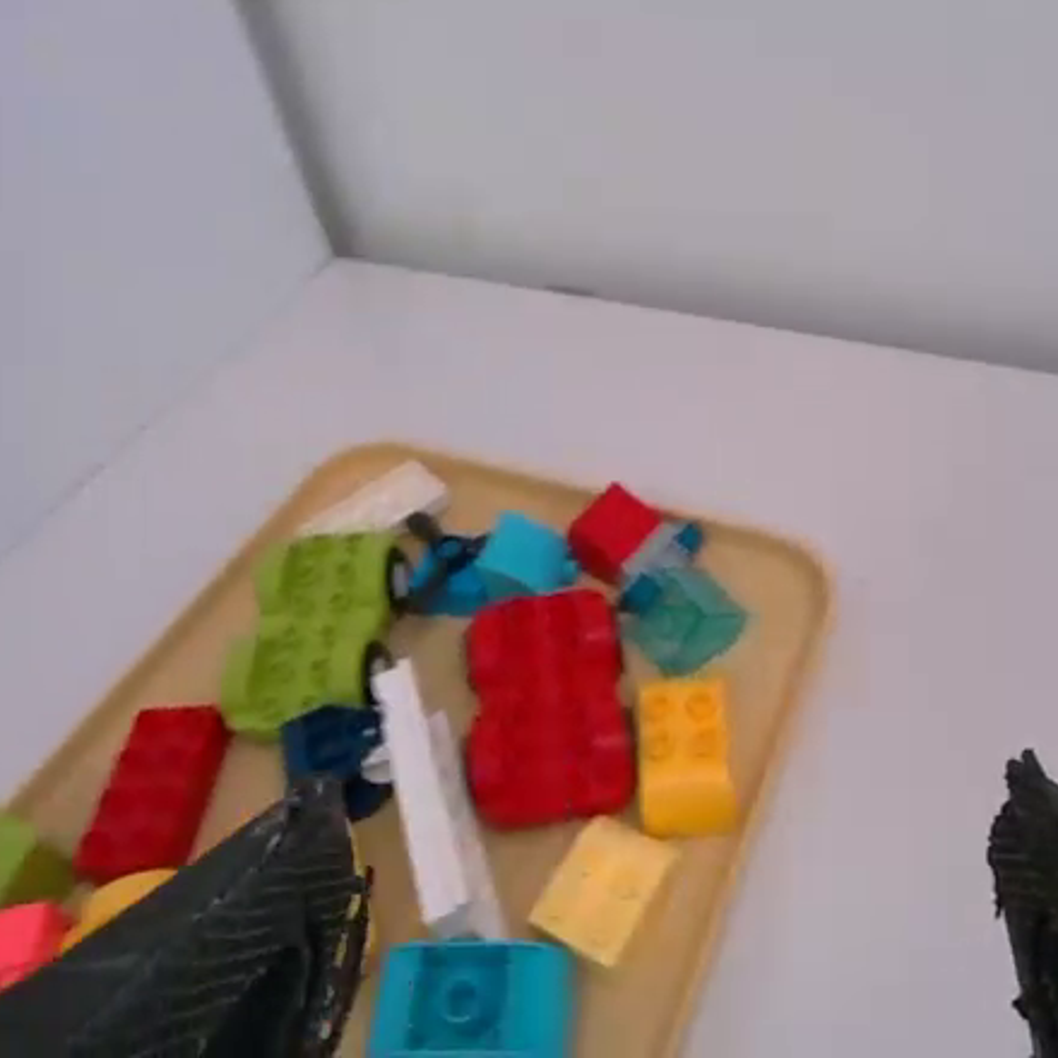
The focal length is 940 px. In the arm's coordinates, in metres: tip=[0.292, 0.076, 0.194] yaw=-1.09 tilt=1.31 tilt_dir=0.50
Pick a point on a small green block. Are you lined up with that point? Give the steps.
Small green block: pixel (3, 864)
Going straight down, the gripper lands: below the picture
Gap right in the picture: about -0.239 m
Gap up in the picture: about 0.106 m
Picture right, in the arm's axes = (cos(yaw), sin(yaw)) = (cos(-1.09), sin(-1.09)) = (0.462, -0.887)
Picture up, in the arm's axes = (-sin(yaw), cos(yaw)) = (0.887, 0.462)
Move = gap right * picture right + gap up * picture up = -0.239 * (0.462, -0.887) + 0.106 * (0.887, 0.462) = (-0.016, 0.261) m
Goal = tip + move = (0.292, 0.076) + (-0.016, 0.261) = (0.276, 0.337) m
Length of the move = sqrt((-0.016)^2 + 0.261^2) = 0.261 m
Lined up (within 0.02 m)? 0.261 >= 0.02, so no
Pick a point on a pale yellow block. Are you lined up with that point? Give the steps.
Pale yellow block: pixel (607, 890)
Going straight down, the gripper lands: below the picture
Gap right in the picture: about -0.033 m
Gap up in the picture: about 0.095 m
Picture right, in the arm's axes = (cos(yaw), sin(yaw)) = (cos(-1.09), sin(-1.09)) = (0.462, -0.887)
Picture up, in the arm's axes = (-sin(yaw), cos(yaw)) = (0.887, 0.462)
Move = gap right * picture right + gap up * picture up = -0.033 * (0.462, -0.887) + 0.095 * (0.887, 0.462) = (0.069, 0.073) m
Goal = tip + move = (0.292, 0.076) + (0.069, 0.073) = (0.361, 0.149) m
Length of the move = sqrt(0.069^2 + 0.073^2) = 0.100 m
Lined up (within 0.02 m)? 0.100 >= 0.02, so no
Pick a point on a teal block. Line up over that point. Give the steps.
Teal block: pixel (472, 1003)
Going straight down, the gripper lands: below the picture
Gap right in the picture: about -0.073 m
Gap up in the picture: about 0.062 m
Picture right, in the arm's axes = (cos(yaw), sin(yaw)) = (cos(-1.09), sin(-1.09)) = (0.462, -0.887)
Picture up, in the arm's axes = (-sin(yaw), cos(yaw)) = (0.887, 0.462)
Move = gap right * picture right + gap up * picture up = -0.073 * (0.462, -0.887) + 0.062 * (0.887, 0.462) = (0.021, 0.093) m
Goal = tip + move = (0.292, 0.076) + (0.021, 0.093) = (0.313, 0.169) m
Length of the move = sqrt(0.021^2 + 0.093^2) = 0.095 m
Lined up already (within 0.02 m)? 0.095 >= 0.02, so no
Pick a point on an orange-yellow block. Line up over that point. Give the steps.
Orange-yellow block: pixel (688, 751)
Going straight down, the gripper lands: below the picture
Gap right in the picture: about -0.005 m
Gap up in the picture: about 0.145 m
Picture right, in the arm's axes = (cos(yaw), sin(yaw)) = (cos(-1.09), sin(-1.09)) = (0.462, -0.887)
Picture up, in the arm's axes = (-sin(yaw), cos(yaw)) = (0.887, 0.462)
Move = gap right * picture right + gap up * picture up = -0.005 * (0.462, -0.887) + 0.145 * (0.887, 0.462) = (0.126, 0.071) m
Goal = tip + move = (0.292, 0.076) + (0.126, 0.071) = (0.418, 0.147) m
Length of the move = sqrt(0.126^2 + 0.071^2) = 0.145 m
Lined up already (within 0.02 m)? 0.145 >= 0.02, so no
